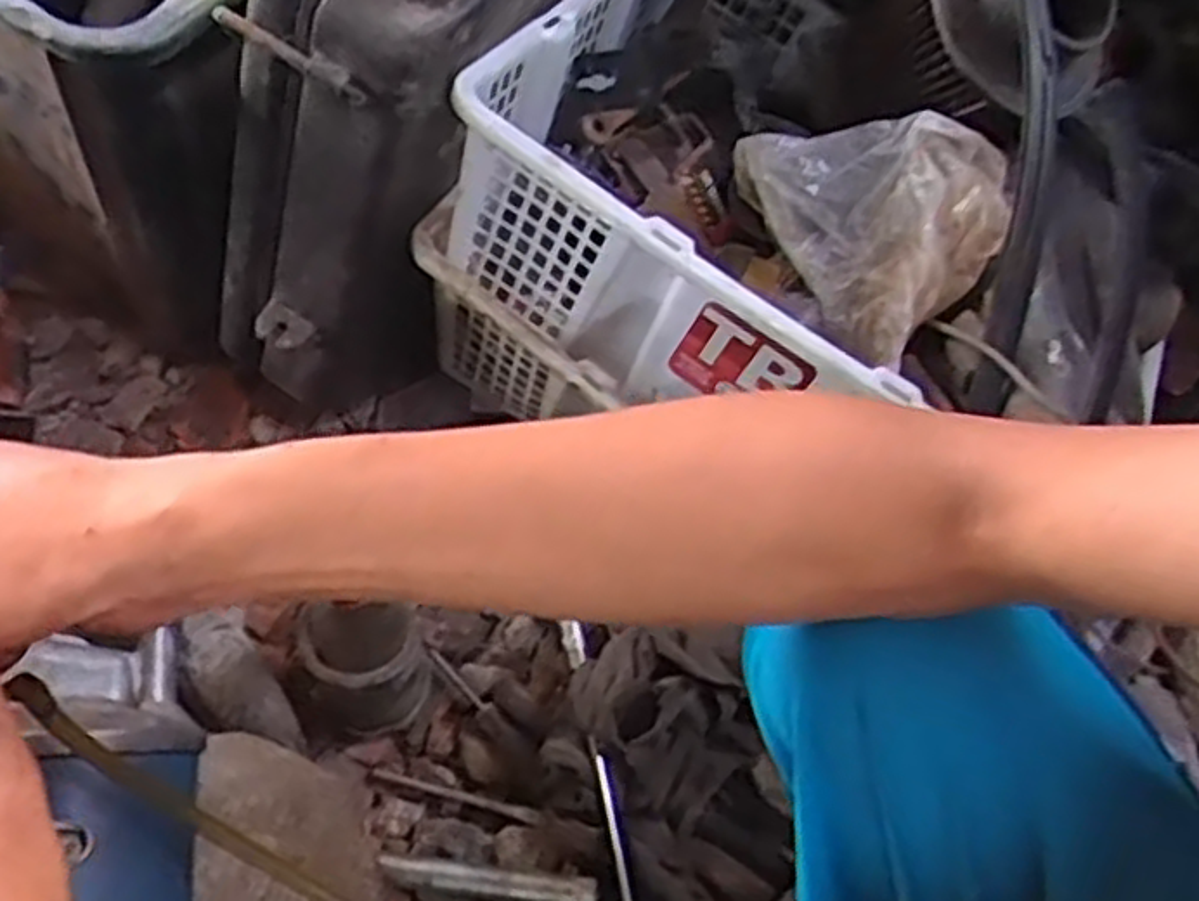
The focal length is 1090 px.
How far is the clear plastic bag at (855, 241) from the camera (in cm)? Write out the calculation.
Opposite edges: (737, 190), (1009, 192)
True size ≈ 17.2 cm
Size in pixels = √((1009 − 737)² + (192 − 190)²) = 272 px
Distance = focal length × true size ÷ size in pixels = 1090 × 17.2 ÷ 272 = 68.9 cm
